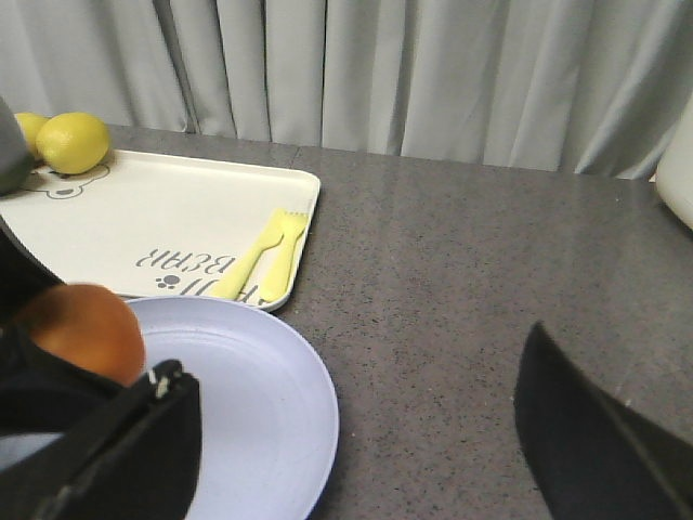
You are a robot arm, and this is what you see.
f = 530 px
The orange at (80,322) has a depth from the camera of 23.0 cm.
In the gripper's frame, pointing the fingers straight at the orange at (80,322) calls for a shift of 11.6 cm left and 4.0 cm down.
